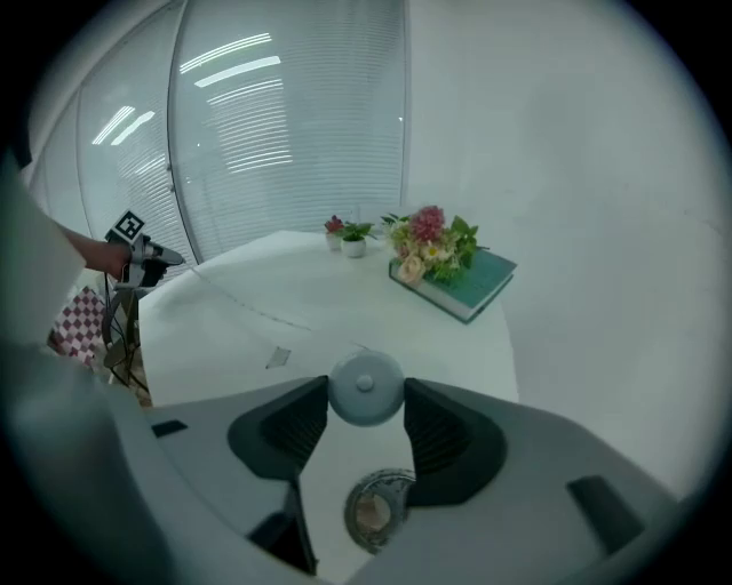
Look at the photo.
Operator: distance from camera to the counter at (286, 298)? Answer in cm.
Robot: 28.2 centimeters
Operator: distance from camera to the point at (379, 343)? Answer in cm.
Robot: 20.3 centimeters
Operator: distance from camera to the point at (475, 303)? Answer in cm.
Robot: 21.6 centimeters
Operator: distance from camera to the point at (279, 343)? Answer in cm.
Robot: 20.0 centimeters
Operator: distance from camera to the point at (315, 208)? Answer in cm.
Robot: 71.8 centimeters
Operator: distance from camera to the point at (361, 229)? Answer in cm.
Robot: 37.2 centimeters
